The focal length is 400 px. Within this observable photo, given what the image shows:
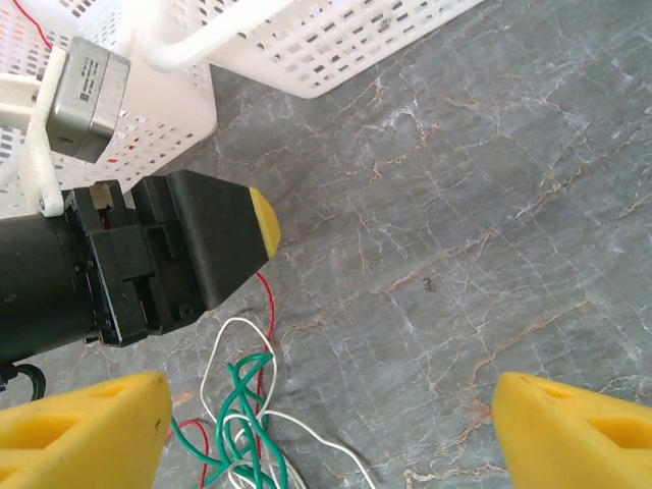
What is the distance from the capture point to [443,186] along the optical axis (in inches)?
8.29

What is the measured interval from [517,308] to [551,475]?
0.118 metres

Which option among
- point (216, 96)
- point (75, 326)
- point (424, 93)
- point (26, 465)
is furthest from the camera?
point (216, 96)

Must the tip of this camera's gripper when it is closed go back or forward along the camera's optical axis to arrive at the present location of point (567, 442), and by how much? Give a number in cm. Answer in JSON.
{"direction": "back", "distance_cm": 2.8}

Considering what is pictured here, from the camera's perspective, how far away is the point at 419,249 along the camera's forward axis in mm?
209

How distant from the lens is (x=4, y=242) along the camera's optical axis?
127 millimetres

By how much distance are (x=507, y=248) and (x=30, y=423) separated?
183 mm

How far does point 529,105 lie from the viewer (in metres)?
0.198

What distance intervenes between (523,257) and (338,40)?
0.141m

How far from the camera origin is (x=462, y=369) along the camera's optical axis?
18.5cm

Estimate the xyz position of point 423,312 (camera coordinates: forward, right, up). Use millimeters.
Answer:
(200, 47, -36)

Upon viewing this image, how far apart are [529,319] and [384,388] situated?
77 millimetres

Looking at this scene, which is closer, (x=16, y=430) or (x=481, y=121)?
(x=16, y=430)

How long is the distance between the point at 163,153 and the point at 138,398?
26.6cm

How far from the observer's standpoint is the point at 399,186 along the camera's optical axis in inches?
8.80

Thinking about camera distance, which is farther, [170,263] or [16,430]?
[170,263]

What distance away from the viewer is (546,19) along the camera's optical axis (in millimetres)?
204

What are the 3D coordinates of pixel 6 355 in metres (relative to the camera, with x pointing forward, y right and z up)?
(0.129, -0.106, -0.037)

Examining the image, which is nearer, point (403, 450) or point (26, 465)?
point (26, 465)

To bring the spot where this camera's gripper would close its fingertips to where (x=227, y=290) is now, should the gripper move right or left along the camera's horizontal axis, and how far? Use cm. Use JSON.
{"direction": "left", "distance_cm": 4.3}

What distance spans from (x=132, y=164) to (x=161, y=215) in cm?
18.4

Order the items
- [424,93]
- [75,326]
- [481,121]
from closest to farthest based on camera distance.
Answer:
[75,326] → [481,121] → [424,93]

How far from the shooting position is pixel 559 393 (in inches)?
3.07

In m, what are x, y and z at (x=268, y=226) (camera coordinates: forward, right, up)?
(0.190, -0.029, 0.007)

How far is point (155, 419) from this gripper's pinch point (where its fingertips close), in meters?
0.040

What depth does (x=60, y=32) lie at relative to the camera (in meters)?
0.465

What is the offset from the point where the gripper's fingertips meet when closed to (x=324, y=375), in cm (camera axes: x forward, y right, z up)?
(12.6, -0.4, -3.9)
